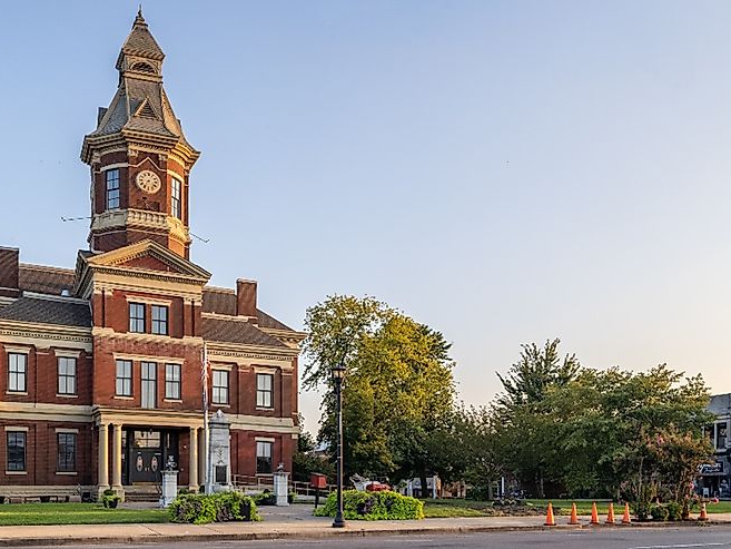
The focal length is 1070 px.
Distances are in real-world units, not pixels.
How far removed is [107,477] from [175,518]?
21.5m

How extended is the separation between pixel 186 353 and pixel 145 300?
3.45 meters

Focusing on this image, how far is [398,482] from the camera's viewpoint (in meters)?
63.3

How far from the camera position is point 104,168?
2241 inches

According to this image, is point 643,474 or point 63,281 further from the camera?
point 63,281

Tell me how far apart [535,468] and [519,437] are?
10.9 feet

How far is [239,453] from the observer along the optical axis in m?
57.3

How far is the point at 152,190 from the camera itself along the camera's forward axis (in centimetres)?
5632

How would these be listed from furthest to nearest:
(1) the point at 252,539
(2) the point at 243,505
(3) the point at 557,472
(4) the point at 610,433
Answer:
(3) the point at 557,472, (4) the point at 610,433, (2) the point at 243,505, (1) the point at 252,539

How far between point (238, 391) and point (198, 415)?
449 cm

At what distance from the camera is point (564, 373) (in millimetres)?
73595

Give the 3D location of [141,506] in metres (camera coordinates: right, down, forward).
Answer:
(-9.19, 9.51, 44.22)

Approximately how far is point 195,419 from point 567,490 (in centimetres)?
1955

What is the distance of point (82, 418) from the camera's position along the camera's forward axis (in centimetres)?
5271

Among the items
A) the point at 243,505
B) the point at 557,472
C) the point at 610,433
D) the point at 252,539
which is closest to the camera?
the point at 252,539

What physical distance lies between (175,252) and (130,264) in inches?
137

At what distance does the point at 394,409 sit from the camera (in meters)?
61.9

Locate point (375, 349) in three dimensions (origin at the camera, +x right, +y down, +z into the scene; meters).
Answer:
(0.58, 4.34, 62.37)

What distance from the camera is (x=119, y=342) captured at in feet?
174

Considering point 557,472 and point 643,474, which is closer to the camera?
point 643,474

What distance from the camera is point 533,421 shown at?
54833 millimetres

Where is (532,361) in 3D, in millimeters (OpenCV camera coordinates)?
(11539, 6001, 73943)
